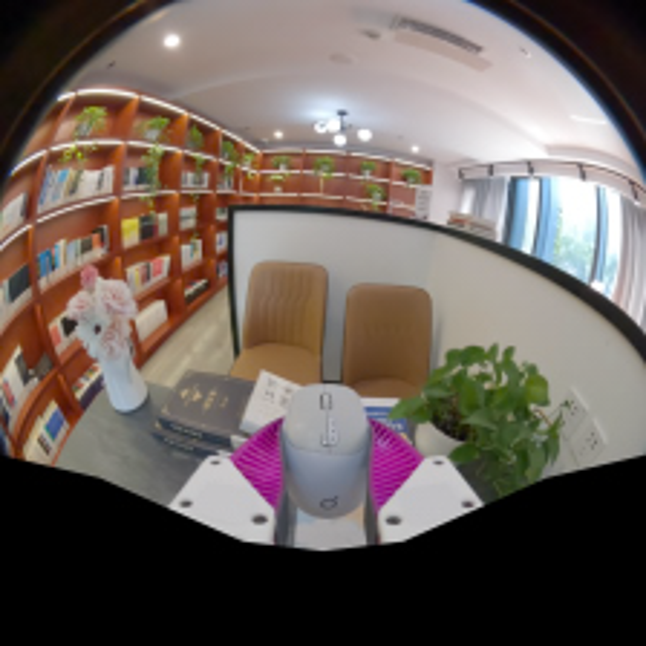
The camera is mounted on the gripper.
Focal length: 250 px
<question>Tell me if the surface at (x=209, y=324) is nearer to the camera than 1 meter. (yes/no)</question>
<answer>No</answer>
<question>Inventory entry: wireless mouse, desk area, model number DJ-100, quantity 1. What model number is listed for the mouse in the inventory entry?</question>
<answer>The model number listed for the mouse is DJ-100.</answer>
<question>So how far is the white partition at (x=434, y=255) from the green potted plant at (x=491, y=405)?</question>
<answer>~1.15 meters</answer>
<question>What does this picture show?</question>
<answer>It shows a wide-angle view of a gripper holding a computer mouse over a desk in a room lined with bookshelves.</answer>
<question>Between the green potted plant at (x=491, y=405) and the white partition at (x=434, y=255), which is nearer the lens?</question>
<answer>The green potted plant is nearer the lens.</answer>
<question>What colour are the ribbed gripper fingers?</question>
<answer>The ribbed gripper fingers are bright magenta.</answer>
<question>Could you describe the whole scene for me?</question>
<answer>A gripper holds a computer mouse above a dark desk with books, a vase of pale pink flowers and a leafy potted plant. Behind the desk are two tan chairs against a white partition with a dark edge. Wooden bookshelves with books and trailing plants line the room, and there is a curtained window on the right.</answer>
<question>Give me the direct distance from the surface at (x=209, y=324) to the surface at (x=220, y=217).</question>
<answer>Around 1.63 meters.</answer>
